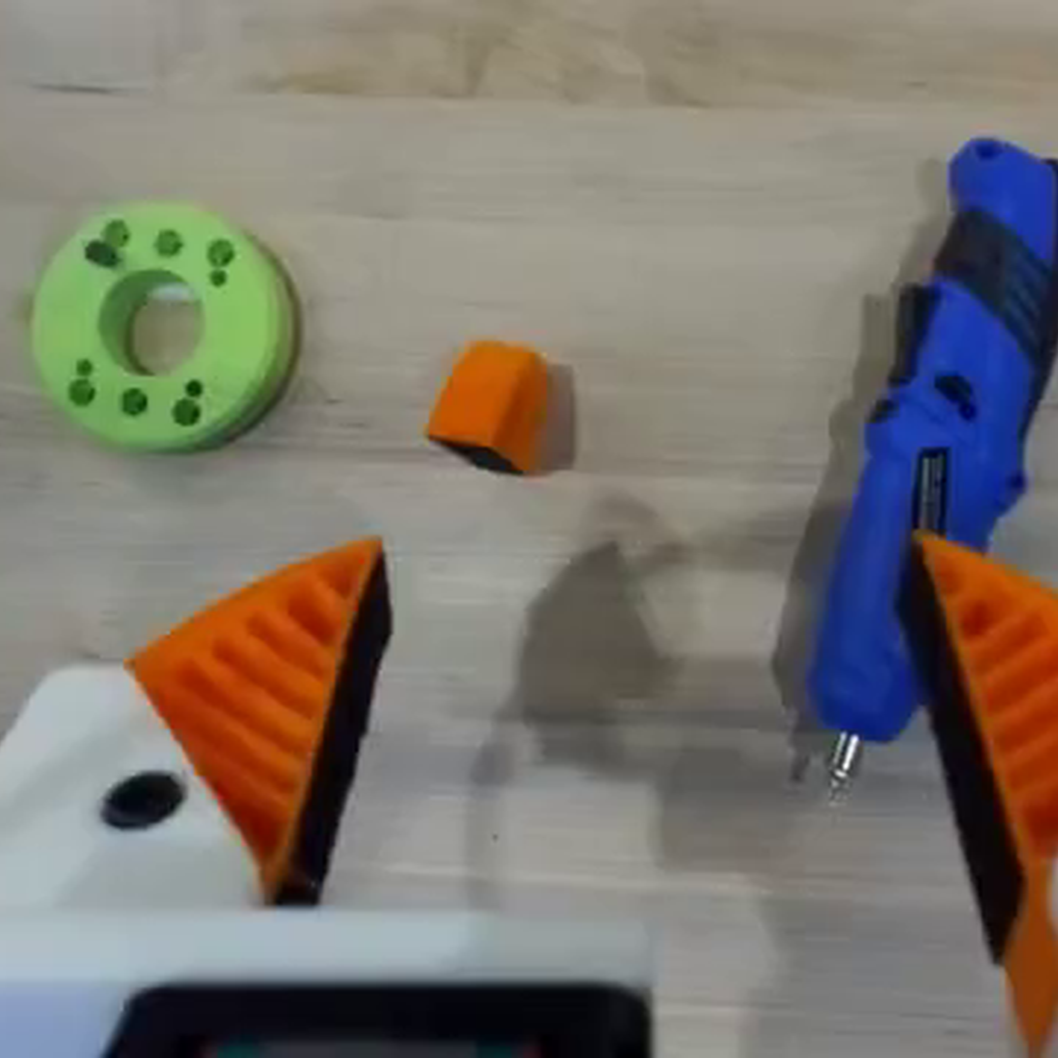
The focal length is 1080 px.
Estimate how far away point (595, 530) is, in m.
0.39
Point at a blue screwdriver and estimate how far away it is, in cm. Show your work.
Position in the image: (980, 318)
Edges: (865, 454), (1022, 493)
Size in the image = √((1022 - 865)² + (493 - 454)²) = 162 px
Real size ≈ 5.3 cm
Depth = focal length × real size / size in the image = 1080 × 5.3 / 162 = 35.3 cm
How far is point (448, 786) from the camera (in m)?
0.38
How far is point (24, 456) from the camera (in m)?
0.40
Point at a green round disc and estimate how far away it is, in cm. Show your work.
Position in the image: (151, 245)
Edges: (30, 326), (292, 326)
Size in the image = 292 - 30 = 262 px
Real size ≈ 9.1 cm
Depth = focal length × real size / size in the image = 1080 × 9.1 / 262 = 37.5 cm
